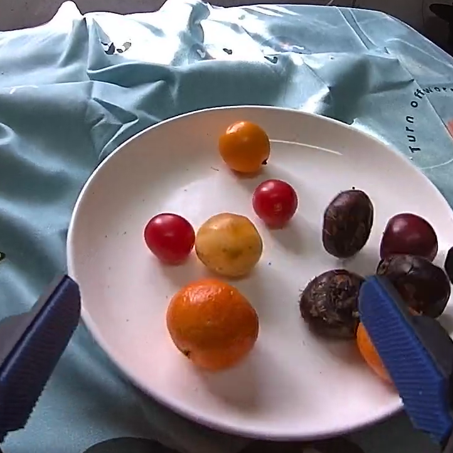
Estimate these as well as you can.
> Width of the small yellow fruit at (226,245) please. Answer in mm. Roughly is fine.
around 38 mm
> What's the 3D distance the white plate at (300,386) to the red tomato at (275,202)? Answer in mm. Roughly is fine.
around 116 mm
> Which one is more in the foreground, the red tomato at (275,202) or the white plate at (300,386)?
the white plate
